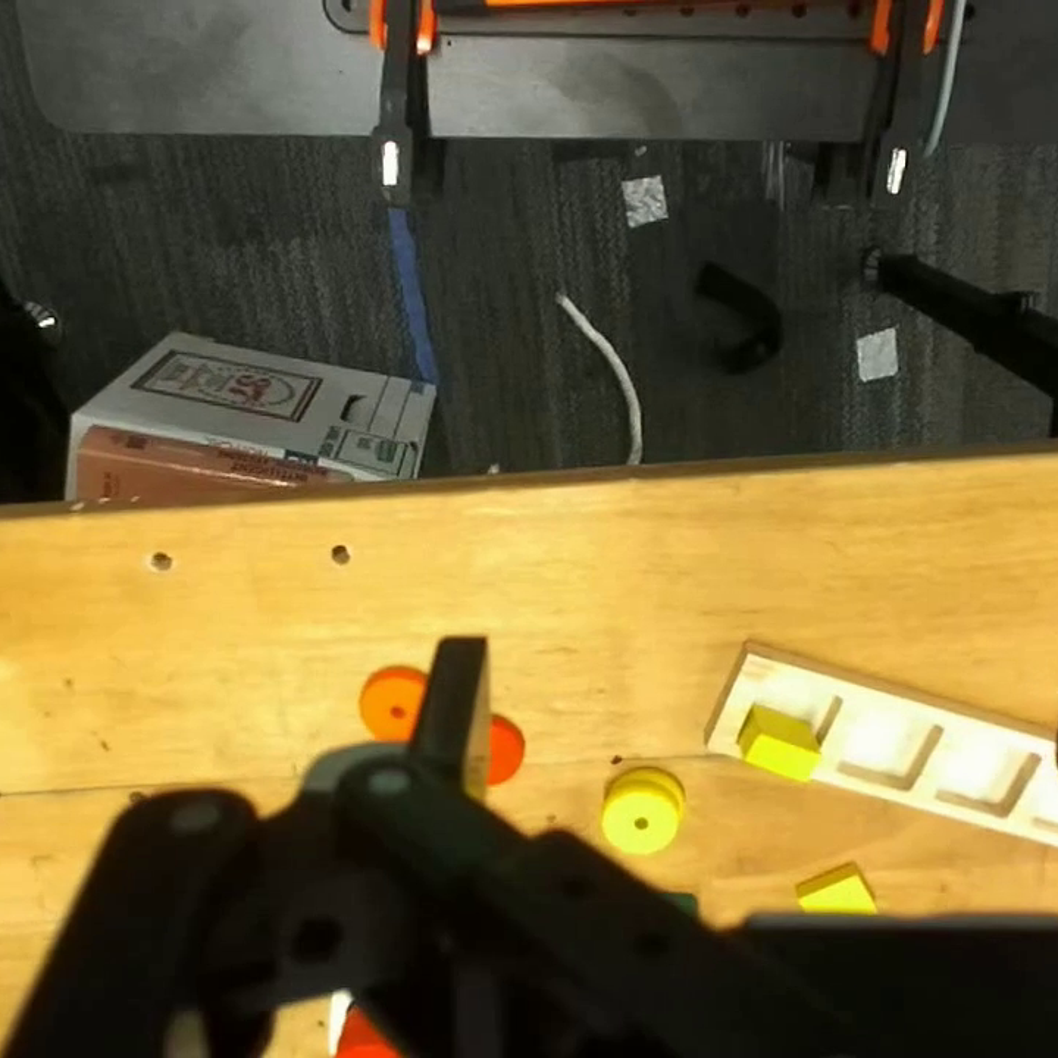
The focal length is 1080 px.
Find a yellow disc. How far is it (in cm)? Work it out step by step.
Pixel: (642, 810)
Edges: (642, 769), (642, 854)
Span in the image = 854 - 769 = 85 px
Physical span ≈ 4.2 cm
Distance from the camera = focal length · physical span / span in the image = 1080 · 4.2 / 85 = 53.4 cm
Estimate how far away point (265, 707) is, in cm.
51.3
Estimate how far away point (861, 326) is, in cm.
133.7
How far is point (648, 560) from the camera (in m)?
0.48
